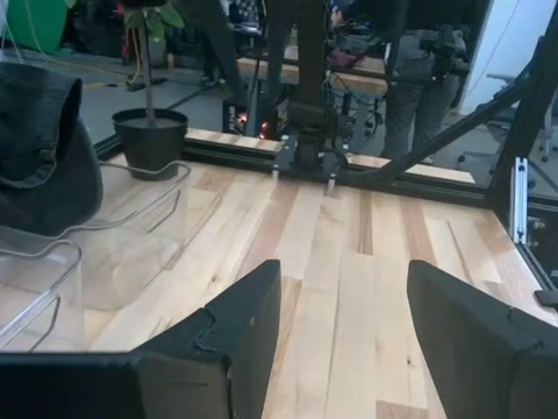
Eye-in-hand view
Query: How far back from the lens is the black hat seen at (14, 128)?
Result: 0.453 meters
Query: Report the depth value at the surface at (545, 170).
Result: 3.216 meters
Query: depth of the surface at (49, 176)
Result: 0.467 meters
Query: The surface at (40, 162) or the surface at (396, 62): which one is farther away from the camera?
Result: the surface at (396, 62)
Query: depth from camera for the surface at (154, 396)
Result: 0.038 meters
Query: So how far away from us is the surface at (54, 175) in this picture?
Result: 0.474 meters
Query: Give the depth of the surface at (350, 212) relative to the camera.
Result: 0.622 meters
